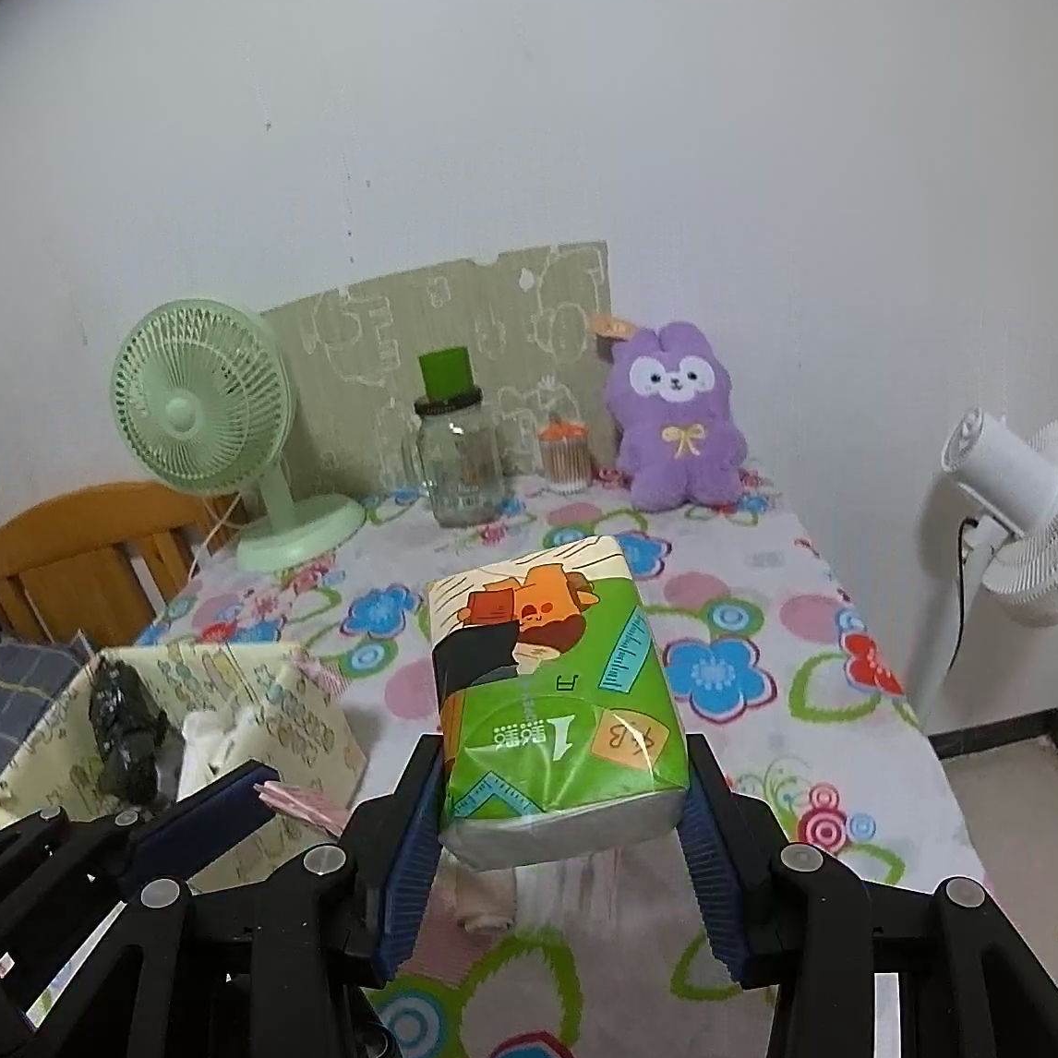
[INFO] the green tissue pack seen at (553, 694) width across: 4.7 centimetres
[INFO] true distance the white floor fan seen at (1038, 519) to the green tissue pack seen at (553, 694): 70.0 centimetres
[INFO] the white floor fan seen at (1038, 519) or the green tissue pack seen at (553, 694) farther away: the white floor fan
